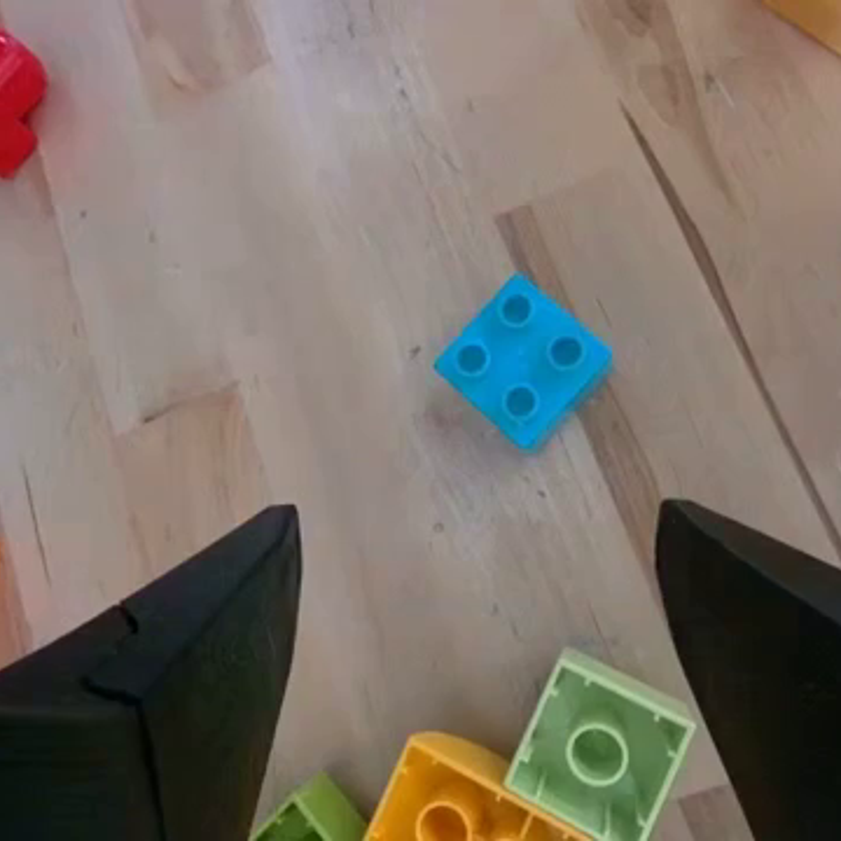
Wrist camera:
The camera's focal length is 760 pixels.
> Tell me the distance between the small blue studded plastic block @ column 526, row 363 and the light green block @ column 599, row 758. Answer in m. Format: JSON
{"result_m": 0.091}
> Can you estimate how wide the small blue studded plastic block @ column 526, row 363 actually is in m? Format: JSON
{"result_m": 0.033}
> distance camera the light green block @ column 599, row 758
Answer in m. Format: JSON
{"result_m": 0.168}
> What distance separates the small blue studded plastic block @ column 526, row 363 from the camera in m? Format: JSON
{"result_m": 0.184}
